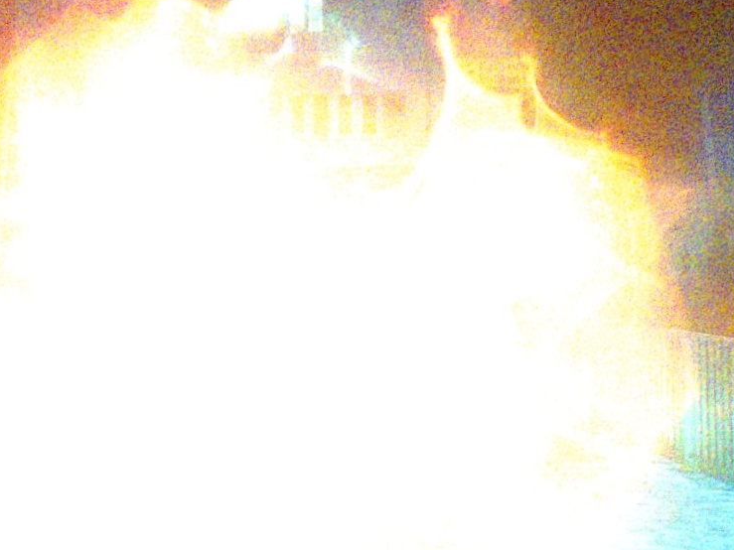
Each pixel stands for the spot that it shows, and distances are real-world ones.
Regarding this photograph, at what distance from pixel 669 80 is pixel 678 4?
61 cm

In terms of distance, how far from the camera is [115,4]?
50.5 meters

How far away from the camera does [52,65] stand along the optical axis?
50.7 meters

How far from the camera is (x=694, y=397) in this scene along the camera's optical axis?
456 inches

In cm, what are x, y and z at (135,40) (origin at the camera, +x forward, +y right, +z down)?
(5051, -736, -713)

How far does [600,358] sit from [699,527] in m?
5.73

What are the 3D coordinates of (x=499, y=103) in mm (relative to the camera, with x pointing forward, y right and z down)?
(27813, 2230, -2799)

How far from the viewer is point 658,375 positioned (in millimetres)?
12641

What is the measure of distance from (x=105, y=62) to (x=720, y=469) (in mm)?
41677

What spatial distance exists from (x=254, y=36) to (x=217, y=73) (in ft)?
5.35

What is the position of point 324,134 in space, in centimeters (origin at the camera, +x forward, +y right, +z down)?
(5019, -136, -417)

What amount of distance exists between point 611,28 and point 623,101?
1.94ft

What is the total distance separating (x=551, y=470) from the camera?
10.9 m

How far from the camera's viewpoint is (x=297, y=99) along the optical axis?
165 ft

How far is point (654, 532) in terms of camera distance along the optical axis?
8.64 m

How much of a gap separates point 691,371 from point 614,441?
124 centimetres

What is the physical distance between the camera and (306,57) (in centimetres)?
5017

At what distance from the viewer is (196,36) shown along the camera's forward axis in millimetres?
50437
